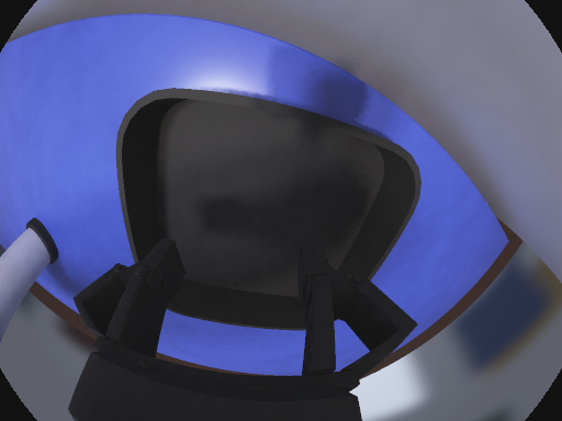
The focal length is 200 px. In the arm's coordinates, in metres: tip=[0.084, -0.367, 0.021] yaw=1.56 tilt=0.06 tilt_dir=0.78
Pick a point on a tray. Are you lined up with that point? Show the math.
Tray: pixel (257, 198)
Where the gripper would land: (246, 200)
Error right in the picture ≈ 0.009 m
Error up in the picture ≈ 0.001 m
Picture right, in the arm's axes = (cos(yaw), sin(yaw)) = (cos(1.56), sin(1.56)) = (0.011, 1.000)
Picture up, in the arm's axes = (-sin(yaw), cos(yaw)) = (-1.000, 0.011)
Move = error right * picture right + error up * picture up = 0.009 * (0.011, 1.000) + 0.001 * (-1.000, 0.011) = (-0.001, 0.009) m
Goal = tip + move = (0.084, -0.367) + (-0.001, 0.009) = (0.083, -0.358) m
Length of the move = sqrt((-0.001)^2 + 0.009^2) = 0.009 m
Lined up (within 0.02 m)? 0.009 < 0.02, so yes
